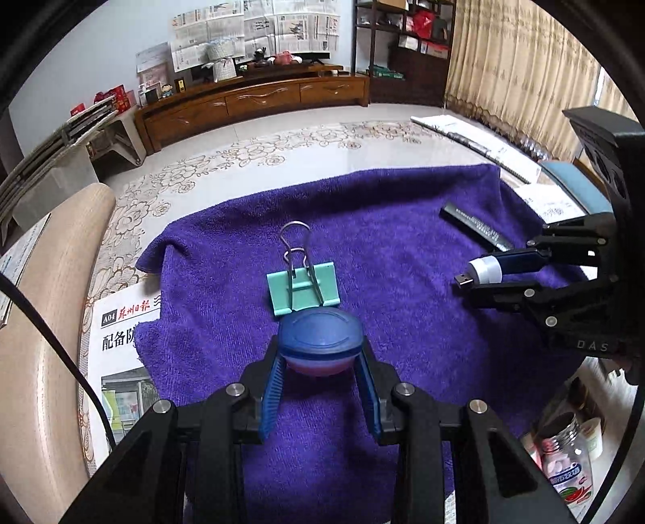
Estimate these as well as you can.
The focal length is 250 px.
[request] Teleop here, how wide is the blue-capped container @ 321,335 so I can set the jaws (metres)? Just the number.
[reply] 0.034
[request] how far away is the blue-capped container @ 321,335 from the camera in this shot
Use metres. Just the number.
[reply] 0.095
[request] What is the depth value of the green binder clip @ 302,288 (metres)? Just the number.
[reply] 0.149
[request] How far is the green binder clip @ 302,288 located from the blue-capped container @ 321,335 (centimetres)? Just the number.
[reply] 5.7
